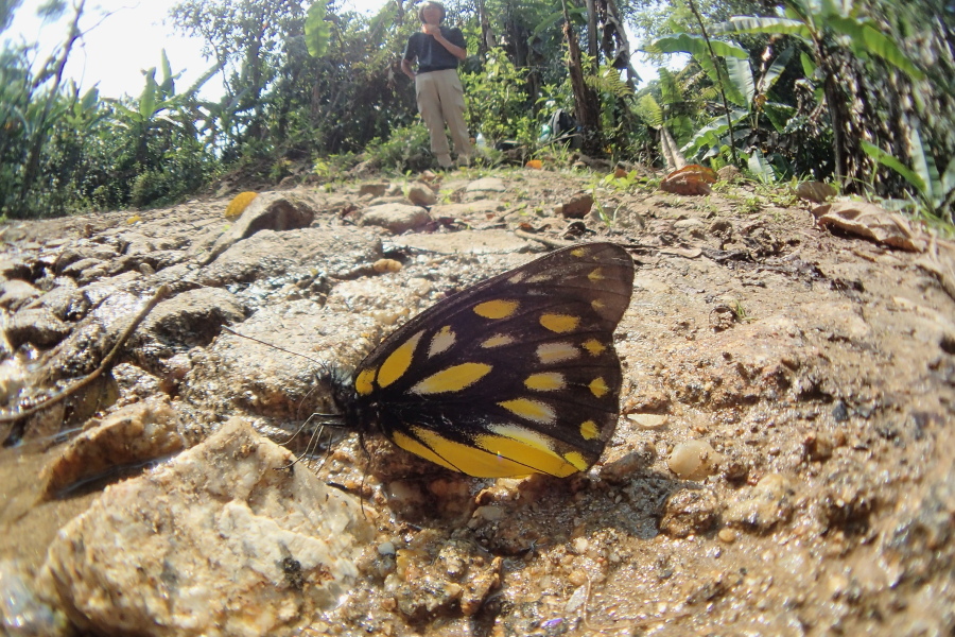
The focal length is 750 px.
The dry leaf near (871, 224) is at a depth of 64 centimetres.
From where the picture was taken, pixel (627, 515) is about 59 centimetres away.
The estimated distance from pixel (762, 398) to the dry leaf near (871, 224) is 18 centimetres.
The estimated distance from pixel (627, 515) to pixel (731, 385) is 16 centimetres.
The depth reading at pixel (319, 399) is 71 centimetres.
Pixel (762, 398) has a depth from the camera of 64 centimetres.
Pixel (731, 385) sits 66 centimetres from the camera.
